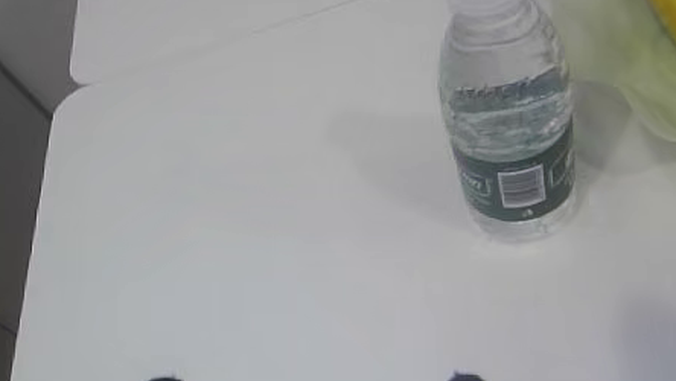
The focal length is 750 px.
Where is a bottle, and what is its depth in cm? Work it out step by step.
Pixel: (504, 83)
Opposite edges: (440, 101), (567, 72)
Apparent size = √((567 − 440)² + (101 − 72)²) = 130 px
Real size ≈ 5.5 cm
Distance = focal length × real size / apparent size = 750 × 5.5 / 130 = 31.7 cm
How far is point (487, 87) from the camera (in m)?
0.32
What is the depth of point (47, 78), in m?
1.35
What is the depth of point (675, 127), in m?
0.41
